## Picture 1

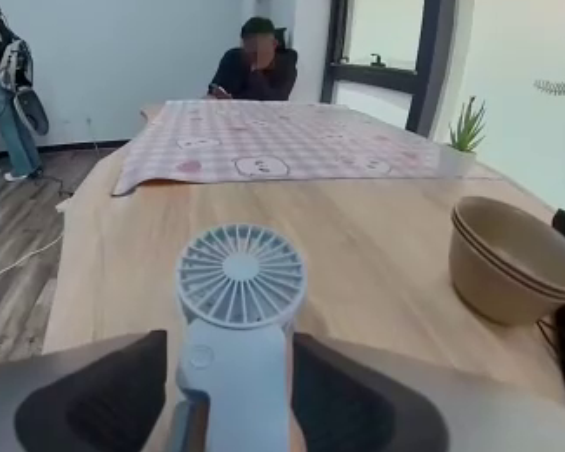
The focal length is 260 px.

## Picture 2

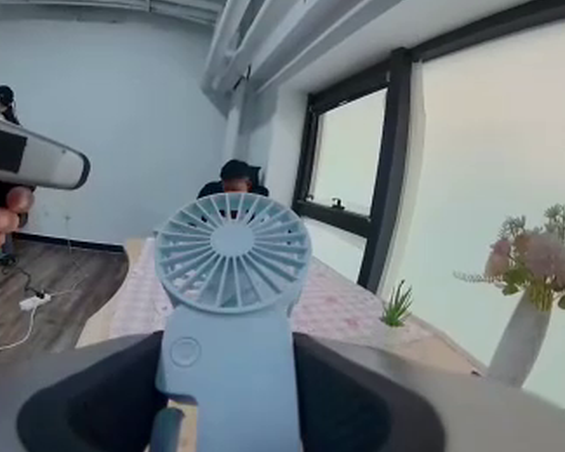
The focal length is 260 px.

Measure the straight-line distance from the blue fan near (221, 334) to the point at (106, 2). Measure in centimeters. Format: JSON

{"estimate_cm": 341.1}

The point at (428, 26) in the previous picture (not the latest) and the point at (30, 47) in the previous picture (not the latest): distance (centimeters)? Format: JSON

{"estimate_cm": 341.7}

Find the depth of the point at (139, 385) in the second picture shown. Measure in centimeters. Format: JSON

{"estimate_cm": 6.9}

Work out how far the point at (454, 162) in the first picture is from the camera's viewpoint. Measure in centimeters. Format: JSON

{"estimate_cm": 42.8}

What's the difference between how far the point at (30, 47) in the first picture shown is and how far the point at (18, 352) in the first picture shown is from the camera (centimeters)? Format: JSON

{"estimate_cm": 96.3}

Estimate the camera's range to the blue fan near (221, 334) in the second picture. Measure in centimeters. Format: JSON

{"estimate_cm": 8.7}

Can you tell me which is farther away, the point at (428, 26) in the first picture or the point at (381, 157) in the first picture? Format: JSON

{"estimate": "point at (428, 26) in the first picture"}

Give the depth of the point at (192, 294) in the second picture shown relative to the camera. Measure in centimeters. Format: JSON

{"estimate_cm": 9.5}

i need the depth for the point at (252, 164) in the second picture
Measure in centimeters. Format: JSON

{"estimate_cm": 240.0}

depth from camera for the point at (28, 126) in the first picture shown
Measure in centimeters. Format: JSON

{"estimate_cm": 161.3}

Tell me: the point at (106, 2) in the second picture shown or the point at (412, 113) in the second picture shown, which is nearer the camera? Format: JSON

{"estimate": "point at (412, 113) in the second picture shown"}

